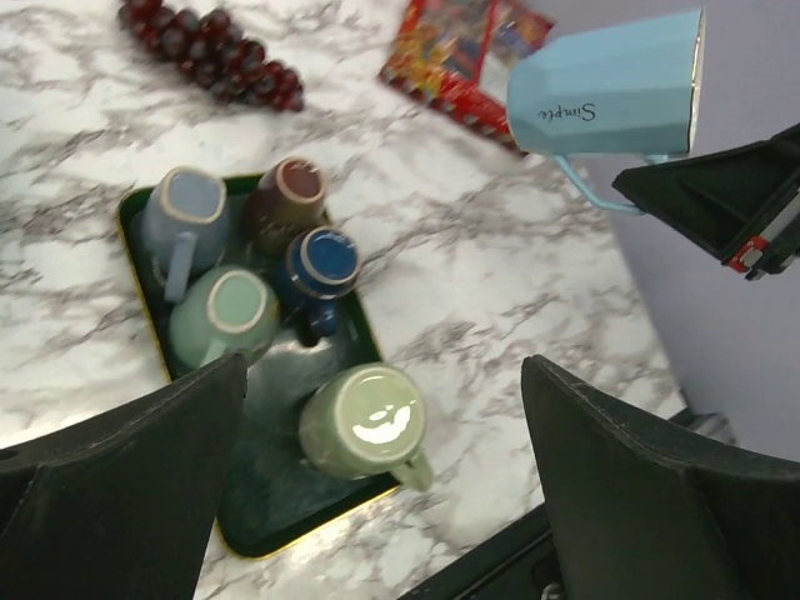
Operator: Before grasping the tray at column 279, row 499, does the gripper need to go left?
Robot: yes
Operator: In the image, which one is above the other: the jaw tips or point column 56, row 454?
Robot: In the image, the jaw tips are above point column 56, row 454.
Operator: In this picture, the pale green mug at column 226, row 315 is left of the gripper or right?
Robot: Left, that's it.
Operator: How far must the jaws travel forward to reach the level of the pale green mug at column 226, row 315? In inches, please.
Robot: Still 5.8 in.
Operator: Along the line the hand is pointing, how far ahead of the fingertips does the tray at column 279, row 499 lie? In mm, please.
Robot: Something like 56 mm.
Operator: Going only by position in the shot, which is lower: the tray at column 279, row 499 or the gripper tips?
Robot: The tray at column 279, row 499 is lower in the shot.
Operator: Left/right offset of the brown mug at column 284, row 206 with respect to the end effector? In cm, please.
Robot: 9.0 cm left to line up with the brown mug at column 284, row 206.
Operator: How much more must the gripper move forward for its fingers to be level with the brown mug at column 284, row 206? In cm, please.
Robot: 23.6 cm more.
